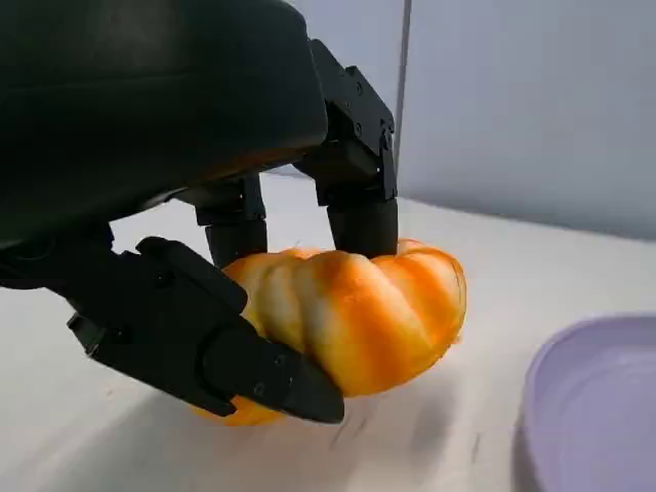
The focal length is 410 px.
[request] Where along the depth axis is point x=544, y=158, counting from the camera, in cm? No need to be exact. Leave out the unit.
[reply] 37
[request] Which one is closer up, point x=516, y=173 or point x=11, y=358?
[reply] point x=11, y=358
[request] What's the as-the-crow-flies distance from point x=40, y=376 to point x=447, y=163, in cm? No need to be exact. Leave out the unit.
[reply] 37
